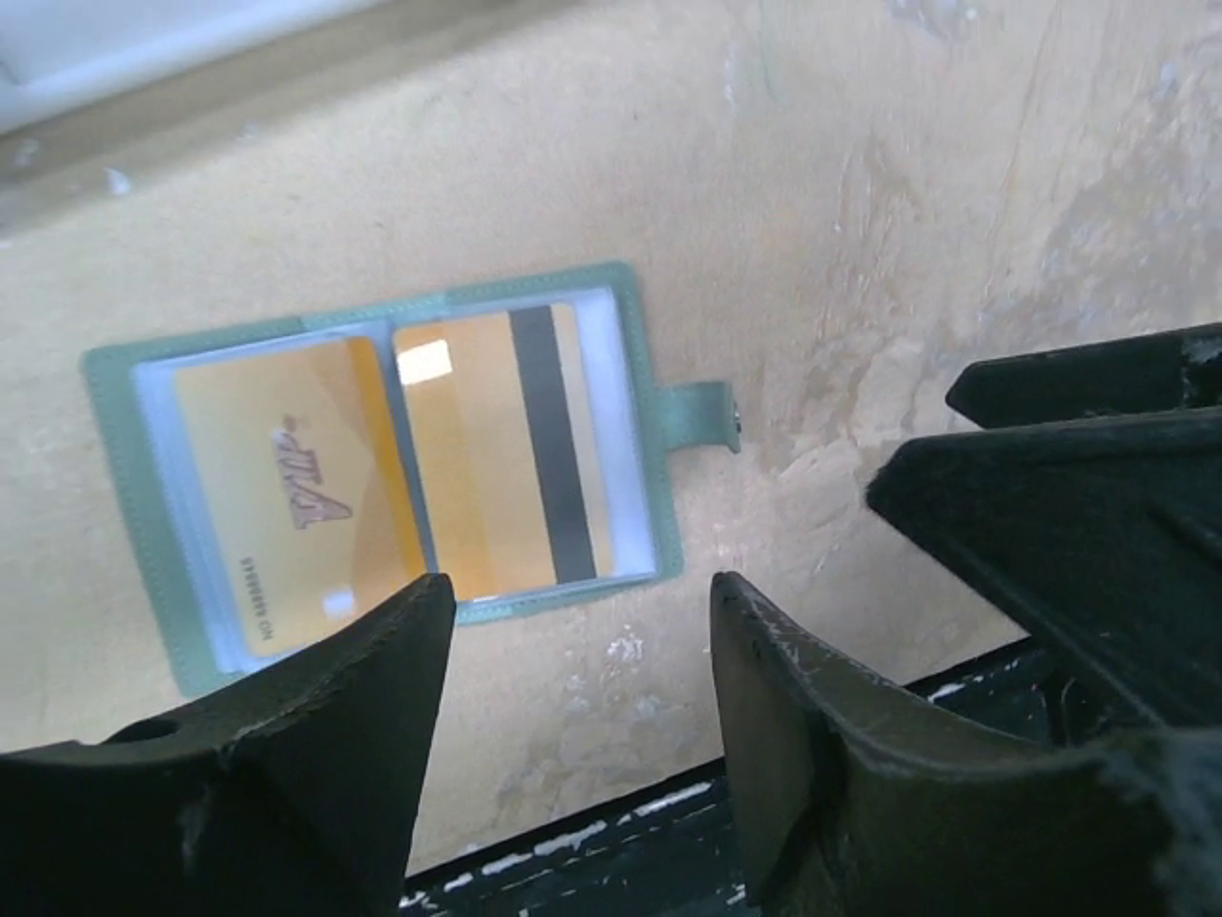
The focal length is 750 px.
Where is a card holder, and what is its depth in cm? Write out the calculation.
Location: (482, 434)
Edge pixels: (129, 526), (721, 382)
Size in pixels = sqrt((721 - 129)^2 + (526 - 382)^2) = 609 px
Real size ≈ 18.9 cm
Distance = focal length * real size / size in pixels = 750 * 18.9 / 609 = 23.3 cm
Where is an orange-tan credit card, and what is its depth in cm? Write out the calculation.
Location: (291, 428)
Edge pixels: (212, 515), (400, 465)
Size in pixels = sqrt((400 - 212)^2 + (515 - 465)^2) = 195 px
Real size ≈ 5.8 cm
Distance = focal length * real size / size in pixels = 750 * 5.8 / 195 = 22.3 cm
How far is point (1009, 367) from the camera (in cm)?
18.5
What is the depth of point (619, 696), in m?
0.261
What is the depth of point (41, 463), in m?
0.206
